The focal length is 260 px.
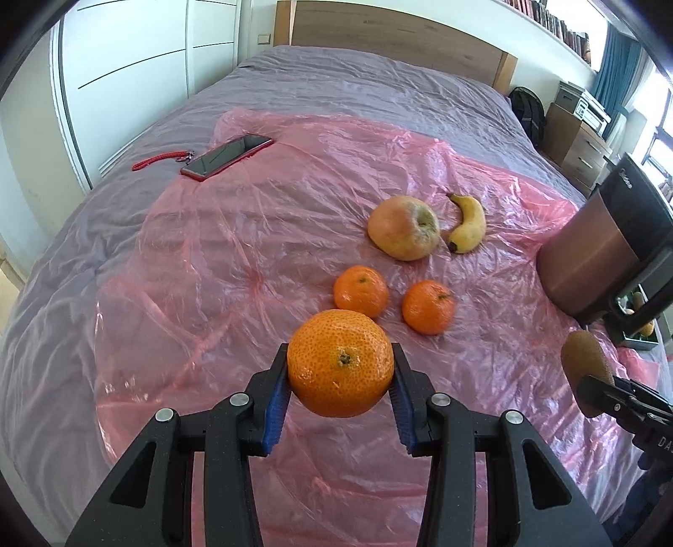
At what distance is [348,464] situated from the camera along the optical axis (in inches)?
5.37

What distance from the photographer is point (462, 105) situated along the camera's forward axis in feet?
2.800

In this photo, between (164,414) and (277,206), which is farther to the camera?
(277,206)

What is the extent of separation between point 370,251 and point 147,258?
22.9 centimetres

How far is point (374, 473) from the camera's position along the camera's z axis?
13.4 cm

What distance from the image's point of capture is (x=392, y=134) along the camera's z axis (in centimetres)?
37.7

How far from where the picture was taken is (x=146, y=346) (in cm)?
15.8

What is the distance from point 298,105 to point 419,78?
85.4 cm

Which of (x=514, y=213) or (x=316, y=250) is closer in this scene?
(x=316, y=250)

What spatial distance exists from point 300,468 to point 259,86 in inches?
35.19

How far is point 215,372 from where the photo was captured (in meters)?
0.160

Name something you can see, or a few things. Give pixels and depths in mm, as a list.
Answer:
- round orange mandarin (341, 363): 85 mm

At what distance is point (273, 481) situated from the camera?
122 mm

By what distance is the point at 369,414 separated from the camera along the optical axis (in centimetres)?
16.2

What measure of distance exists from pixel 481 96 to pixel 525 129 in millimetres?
514

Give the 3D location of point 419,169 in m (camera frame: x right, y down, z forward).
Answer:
(0.116, -0.163, 0.330)

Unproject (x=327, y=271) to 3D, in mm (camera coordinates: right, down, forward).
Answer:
(-10, -12, 231)

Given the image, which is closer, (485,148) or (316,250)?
(316,250)
